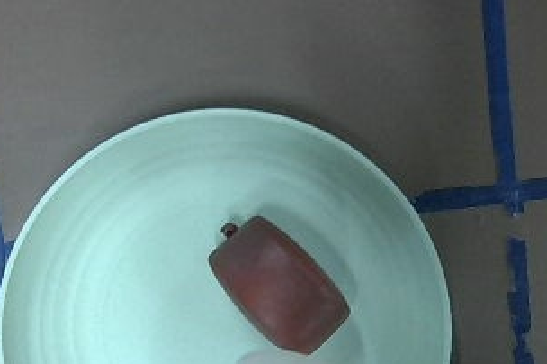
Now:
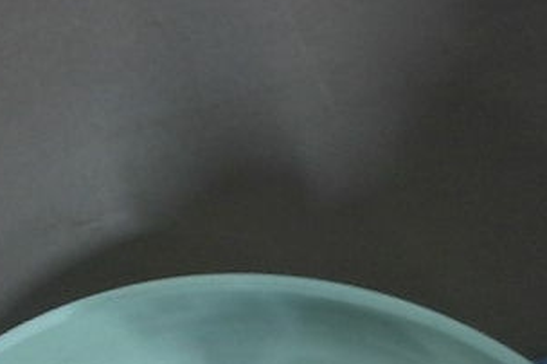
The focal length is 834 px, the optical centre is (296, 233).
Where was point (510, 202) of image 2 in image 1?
[386, 118]
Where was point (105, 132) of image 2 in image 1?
[196, 49]
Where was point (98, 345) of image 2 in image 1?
[176, 149]
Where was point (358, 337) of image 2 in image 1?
[305, 169]
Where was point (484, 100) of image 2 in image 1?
[381, 65]
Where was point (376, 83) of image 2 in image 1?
[332, 49]
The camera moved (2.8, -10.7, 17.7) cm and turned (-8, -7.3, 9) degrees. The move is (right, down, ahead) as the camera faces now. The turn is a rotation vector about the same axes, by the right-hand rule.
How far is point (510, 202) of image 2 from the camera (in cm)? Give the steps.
Same point in image 1: (386, 118)
Lens distortion: small
Without the rotation = (386, 118) rotated by (8, 7.3, -9) degrees = (470, -29)
Parallax in y = -29 - 202 = -231 px
Pixels from centre = -29 - 233 = -262 px
Depth = (focal length * move down - pixels from centre * move ahead) / parallax = (834 * (-10.7) - (-262) * 17.7) / (-231) = (-8923.8 - (-4637.4)) / (-231) = -4286.4 / (-231) = 18.6 cm
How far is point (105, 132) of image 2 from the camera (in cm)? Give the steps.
Same point in image 1: (196, 49)
Lens distortion: small
Without the rotation = (196, 49) rotated by (8, 7.3, -9) degrees = (263, -65)
Parallax in y = -65 - 132 = -197 px
Pixels from centre = -65 - 233 = -298 px
Depth = (focal length * move down - pixels from centre * move ahead) / parallax = (834 * (-10.7) - (-298) * 17.7) / (-197) = (-8923.8 - (-5274.6)) / (-197) = -3649.2 / (-197) = 18.5 cm
